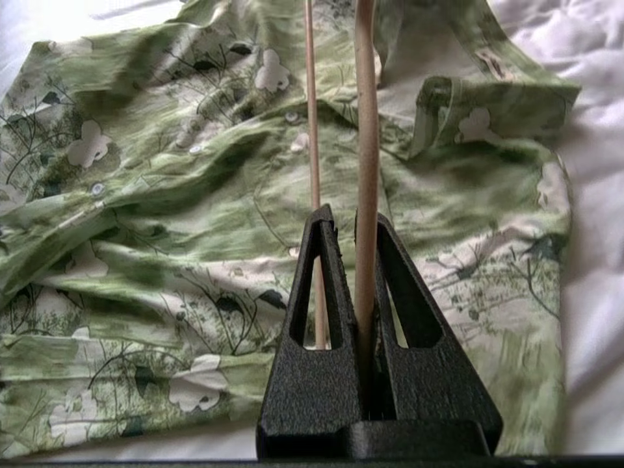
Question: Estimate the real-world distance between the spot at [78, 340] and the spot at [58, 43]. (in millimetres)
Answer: about 317mm

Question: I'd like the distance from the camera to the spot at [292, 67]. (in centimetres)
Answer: about 45.9cm

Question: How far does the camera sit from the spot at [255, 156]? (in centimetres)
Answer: about 41.2cm

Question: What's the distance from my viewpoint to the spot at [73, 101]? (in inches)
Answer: about 17.0in

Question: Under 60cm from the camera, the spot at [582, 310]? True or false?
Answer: true

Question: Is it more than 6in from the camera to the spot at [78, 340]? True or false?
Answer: true

